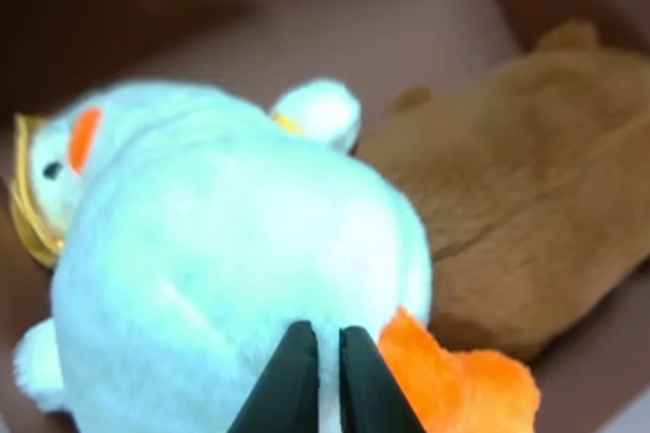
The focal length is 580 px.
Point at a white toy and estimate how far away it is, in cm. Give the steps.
Pixel: (243, 234)
Opposite edges: (58, 266), (428, 289)
Apparent size = sqrt((428 - 58)**2 + (289 - 266)**2) = 371 px
True size ~ 6.8 cm
Distance = focal length * true size / apparent size = 580 * 6.8 / 371 = 10.6 cm
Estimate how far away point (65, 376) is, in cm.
10.7
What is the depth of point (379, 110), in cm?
21.2
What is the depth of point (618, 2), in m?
0.176
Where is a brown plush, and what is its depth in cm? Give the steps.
Pixel: (543, 162)
Opposite edges: (500, 67), (598, 299)
Apparent size = sqrt((598 - 500)**2 + (299 - 67)**2) = 252 px
True size ~ 6.1 cm
Distance = focal length * true size / apparent size = 580 * 6.1 / 252 = 14.0 cm
